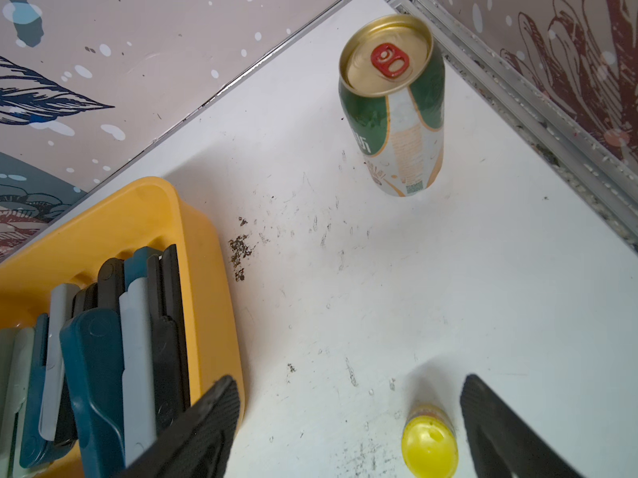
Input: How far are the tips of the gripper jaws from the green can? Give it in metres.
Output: 0.131
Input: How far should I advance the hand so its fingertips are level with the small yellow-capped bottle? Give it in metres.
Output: 0.030
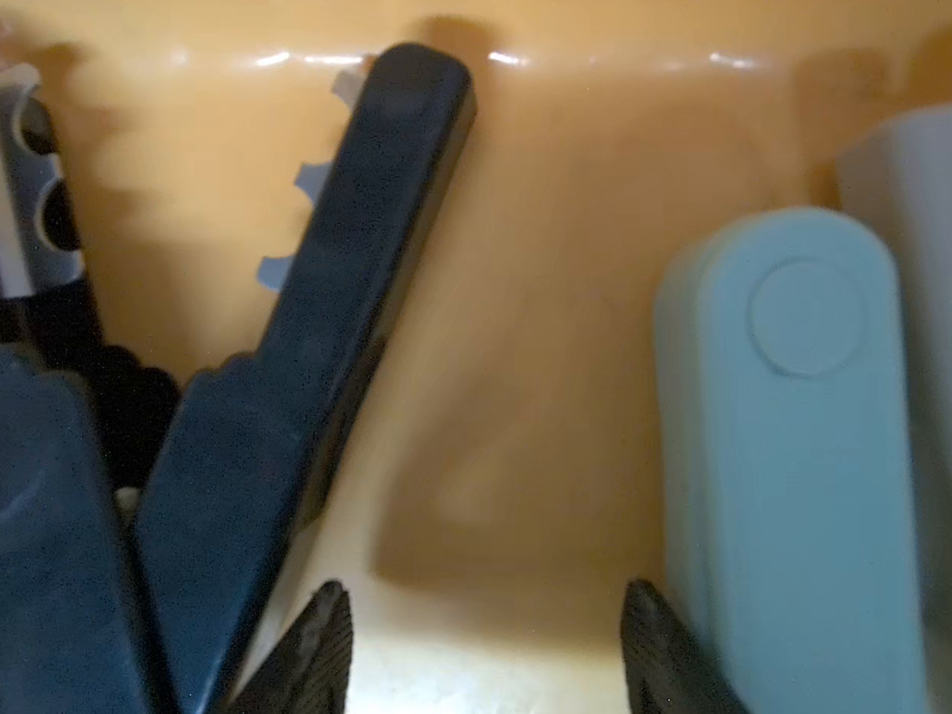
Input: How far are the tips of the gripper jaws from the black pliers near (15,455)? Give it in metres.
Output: 0.084
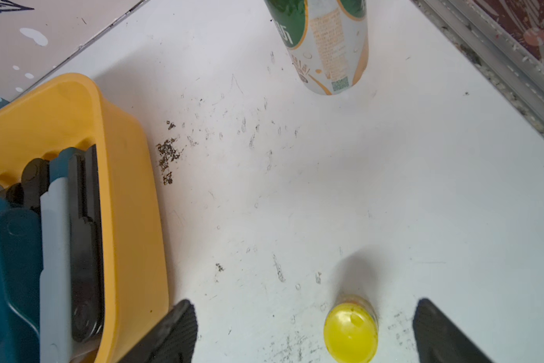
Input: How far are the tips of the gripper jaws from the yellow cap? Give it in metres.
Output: 0.083
